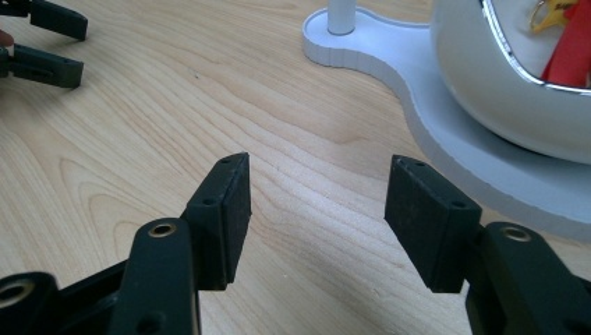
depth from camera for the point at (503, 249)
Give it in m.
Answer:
0.062m.
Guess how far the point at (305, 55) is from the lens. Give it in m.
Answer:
0.229m.
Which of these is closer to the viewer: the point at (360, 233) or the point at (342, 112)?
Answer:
The point at (360, 233).
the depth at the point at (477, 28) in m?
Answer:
0.108m.
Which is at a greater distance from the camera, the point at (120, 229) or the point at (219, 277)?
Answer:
The point at (120, 229).
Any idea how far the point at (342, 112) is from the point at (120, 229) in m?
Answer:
0.147m.
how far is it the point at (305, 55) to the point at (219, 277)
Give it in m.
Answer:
0.191m.
